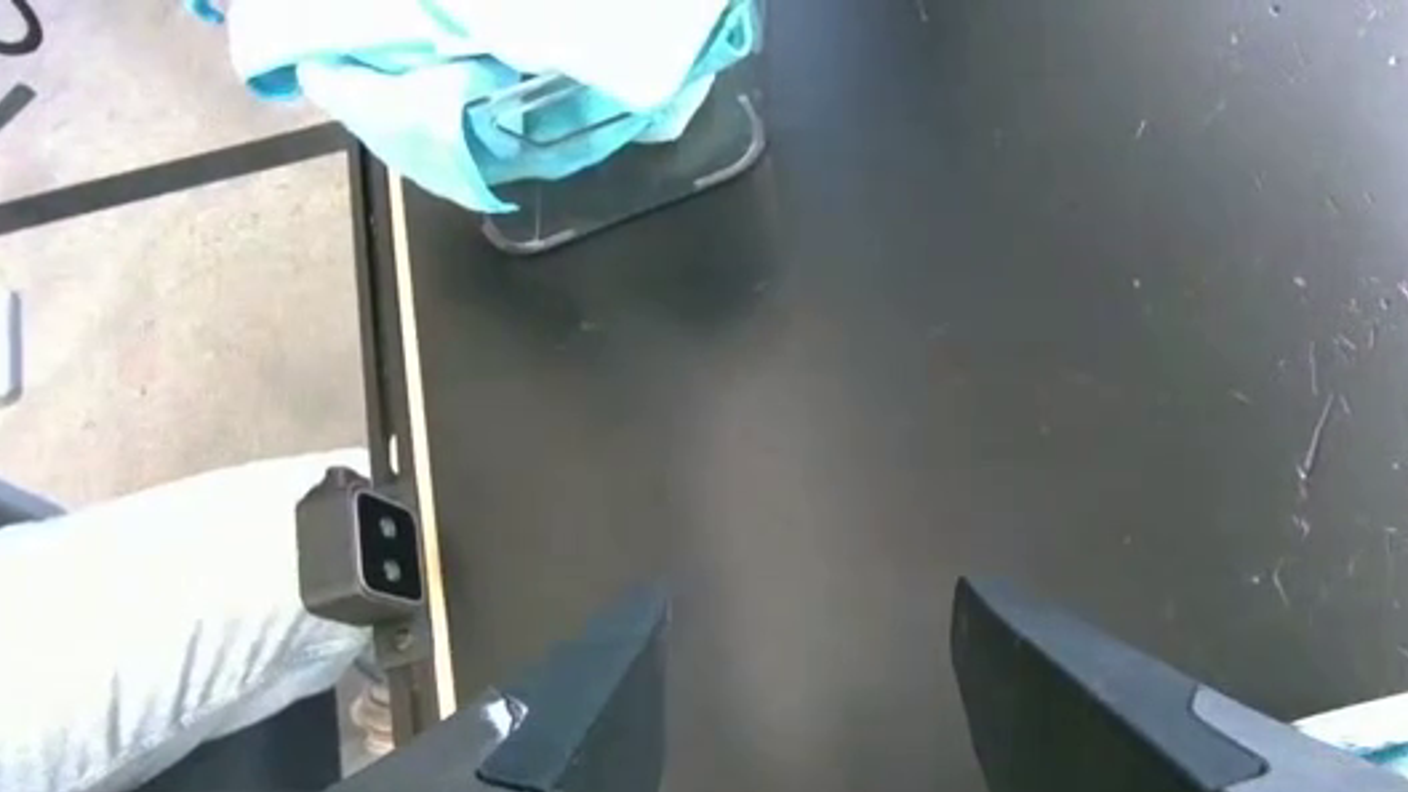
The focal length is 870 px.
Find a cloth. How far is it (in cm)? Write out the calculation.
Pixel: (113, 636)
Edges: (105, 504), (169, 763)
Apparent size = sqrt((169 - 105)**2 + (763 - 504)**2) = 267 px
Actual size ~ 18.9 cm
Depth = focal length * actual size / apparent size = 870 * 18.9 / 267 = 61.6 cm
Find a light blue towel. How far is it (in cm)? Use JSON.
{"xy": [393, 62], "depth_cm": 31.0}
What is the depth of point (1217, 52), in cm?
40.6
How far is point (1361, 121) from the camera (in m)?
0.385
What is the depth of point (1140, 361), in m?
0.363
